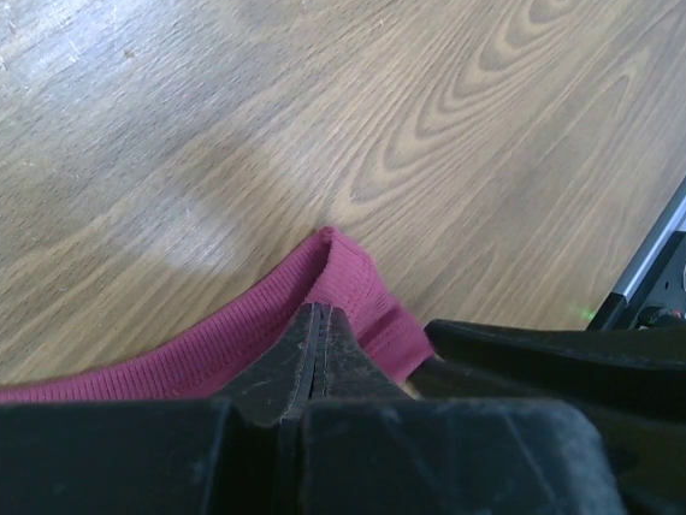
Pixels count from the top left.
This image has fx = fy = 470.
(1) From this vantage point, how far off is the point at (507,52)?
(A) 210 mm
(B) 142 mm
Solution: (A) 210 mm
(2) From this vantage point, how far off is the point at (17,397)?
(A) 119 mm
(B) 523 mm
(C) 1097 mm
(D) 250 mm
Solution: (A) 119 mm
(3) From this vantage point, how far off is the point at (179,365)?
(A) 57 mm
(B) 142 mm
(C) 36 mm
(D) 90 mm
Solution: (B) 142 mm
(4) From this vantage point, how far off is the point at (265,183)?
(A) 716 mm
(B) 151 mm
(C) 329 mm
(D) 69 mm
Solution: (B) 151 mm
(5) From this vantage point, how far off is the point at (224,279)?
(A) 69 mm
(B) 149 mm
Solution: (B) 149 mm
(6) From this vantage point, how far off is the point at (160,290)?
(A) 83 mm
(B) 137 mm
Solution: (B) 137 mm
